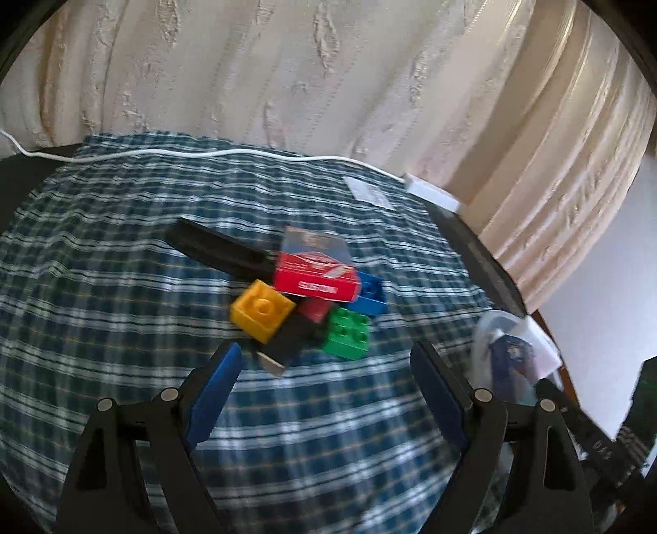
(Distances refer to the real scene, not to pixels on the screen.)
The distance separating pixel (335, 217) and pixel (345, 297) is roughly 0.157 metres.
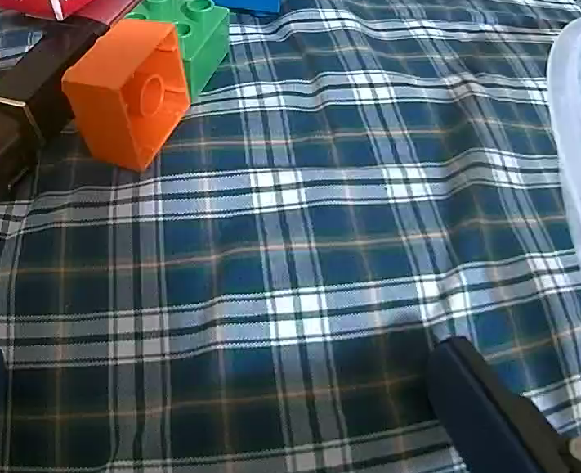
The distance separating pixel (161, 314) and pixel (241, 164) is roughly 0.051 metres.
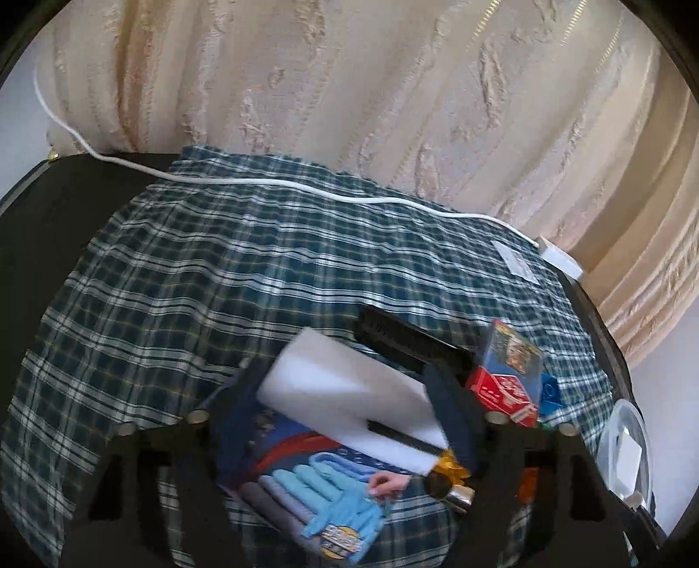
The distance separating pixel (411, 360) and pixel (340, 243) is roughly 0.128 metres.
